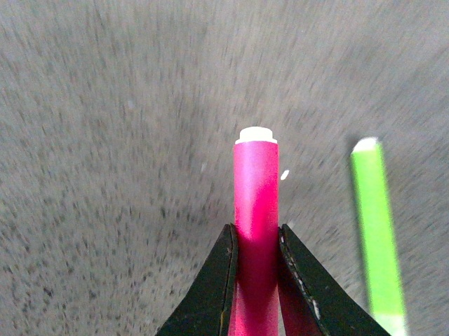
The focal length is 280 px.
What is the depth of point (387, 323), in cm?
15.5
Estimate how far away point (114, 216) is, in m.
0.159
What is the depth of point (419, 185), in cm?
20.1
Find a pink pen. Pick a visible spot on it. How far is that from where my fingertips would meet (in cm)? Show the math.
Where the fingertips would meet: at (246, 234), depth ≈ 10.0 cm
Pink pen: at (256, 157), depth ≈ 9.0 cm
Forward = object depth − fingertip depth = 9.0 − 10.0 = -1.0 cm
Right of the fingertips ≈ 0.2 cm
Down from the fingertips ≈ -2.7 cm
Distance = √(forward² + right² + down²) = √((-1.0)² + 0.2² + (-2.7)²) = 2.9 cm
